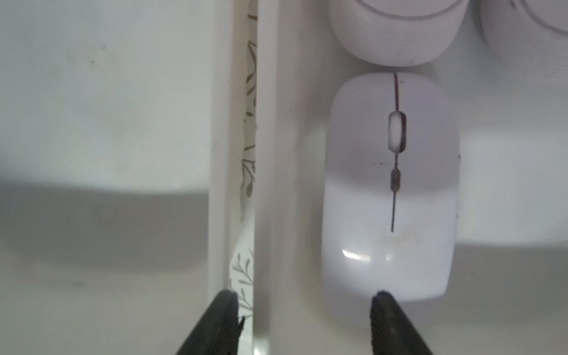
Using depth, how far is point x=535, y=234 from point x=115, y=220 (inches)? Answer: That's roughly 8 in.
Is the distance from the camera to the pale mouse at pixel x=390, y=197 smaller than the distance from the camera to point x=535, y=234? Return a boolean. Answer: true
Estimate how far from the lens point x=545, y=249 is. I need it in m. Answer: Roughly 0.15 m.
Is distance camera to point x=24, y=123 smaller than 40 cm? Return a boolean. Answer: true
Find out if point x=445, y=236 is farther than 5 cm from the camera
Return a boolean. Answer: true
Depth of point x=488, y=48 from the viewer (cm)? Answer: Maybe 14 cm.
